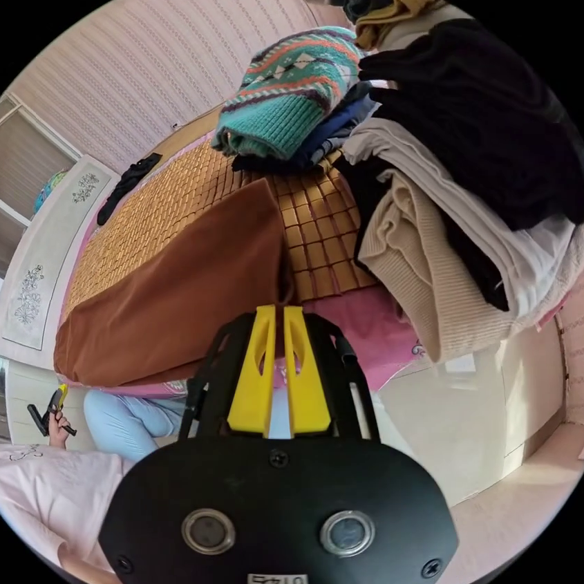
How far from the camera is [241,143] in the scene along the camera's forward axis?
0.835 feet

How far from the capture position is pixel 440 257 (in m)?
0.119

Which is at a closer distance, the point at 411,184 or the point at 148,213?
the point at 411,184

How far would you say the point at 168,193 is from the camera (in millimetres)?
515

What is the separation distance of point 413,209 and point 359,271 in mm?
102

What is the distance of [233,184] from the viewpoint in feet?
1.264

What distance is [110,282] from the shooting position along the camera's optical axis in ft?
1.442

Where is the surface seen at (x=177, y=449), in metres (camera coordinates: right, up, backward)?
(-0.033, -0.046, -0.038)

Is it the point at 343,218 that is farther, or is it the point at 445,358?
the point at 343,218

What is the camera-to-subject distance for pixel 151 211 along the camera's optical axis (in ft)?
1.707

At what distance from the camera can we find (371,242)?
0.163m

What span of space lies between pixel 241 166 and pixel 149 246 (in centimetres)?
30.4

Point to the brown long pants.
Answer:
(175, 293)

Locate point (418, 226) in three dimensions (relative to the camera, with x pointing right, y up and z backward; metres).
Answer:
(0.096, 0.051, -0.126)

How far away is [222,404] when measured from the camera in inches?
2.31

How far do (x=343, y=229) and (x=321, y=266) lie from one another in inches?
2.49

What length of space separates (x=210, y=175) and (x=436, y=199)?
1.786ft

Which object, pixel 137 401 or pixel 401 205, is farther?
pixel 137 401
